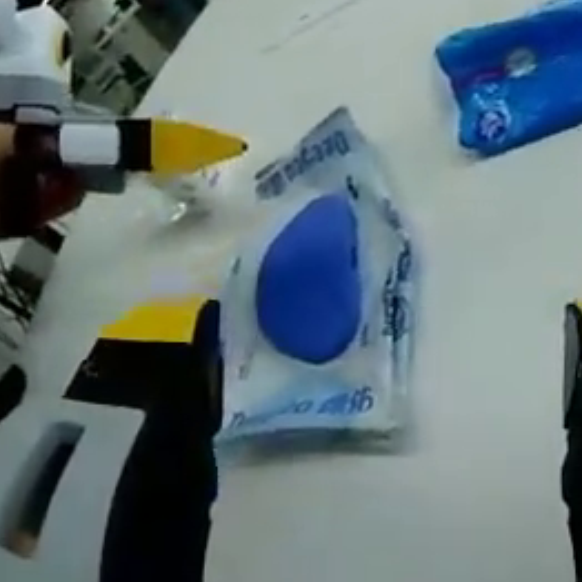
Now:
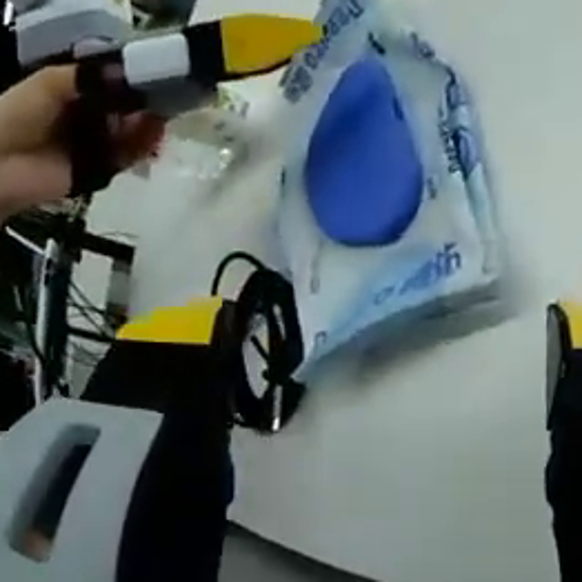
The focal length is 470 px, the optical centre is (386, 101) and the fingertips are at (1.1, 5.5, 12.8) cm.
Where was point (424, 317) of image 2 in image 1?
[330, 439]
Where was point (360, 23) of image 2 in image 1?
[343, 161]
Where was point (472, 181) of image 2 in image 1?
[399, 344]
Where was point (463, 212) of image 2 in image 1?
[384, 367]
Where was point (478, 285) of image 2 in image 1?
[382, 428]
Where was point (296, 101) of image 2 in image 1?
[265, 198]
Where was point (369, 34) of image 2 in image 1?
[348, 176]
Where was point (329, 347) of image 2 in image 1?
[244, 431]
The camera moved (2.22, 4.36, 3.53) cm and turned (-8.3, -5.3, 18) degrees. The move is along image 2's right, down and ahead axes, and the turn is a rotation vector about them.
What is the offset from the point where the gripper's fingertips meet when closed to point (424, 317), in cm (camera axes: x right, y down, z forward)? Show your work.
Match in image 1: (330, 439)
Lens distortion: too large to triangulate
Depth: about 15.2 cm
Right of the camera: about 1.3 cm
Down from the camera: about 7.6 cm
Offset = (right, down, depth) - fingertips = (1.3, 7.6, 15.2) - (1.1, 5.5, 12.8) = (0.2, 2.1, 2.4) cm
Would closing now pinch that exact spot? no
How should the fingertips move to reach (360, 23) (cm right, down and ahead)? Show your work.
Match in image 1: (343, 161)
Lens distortion: small
With the camera's turn undone = (343, 161) rotated by (8.3, 5.3, -18) degrees = (396, 97)
Parallax in y = 97 - 23 = 74 px
Pixels from centre = 97 - 101 = -4 px
Depth = (focal length * move down - pixels from centre * move ahead) / parallax = (470 * 4.36 - (-4) * 3.53) / 74 = (2049.2 - (-14.12)) / 74 = 2063.32 / 74 = 27.9 cm
Right of the camera = (x - centre x) * depth / focal length = (360 - 386) * 27.9 / 470 = -1.5 cm
Down from the camera = (y - centre y) * depth / focal length = (23 - 101) * 27.9 / 470 = -4.6 cm
Offset = (right, down, depth) - fingertips = (-1.5, -4.6, 27.9) - (1.1, 5.5, 12.8) = (-2.6, -10.1, 15.1) cm
Would closing now pinch that exact spot? no
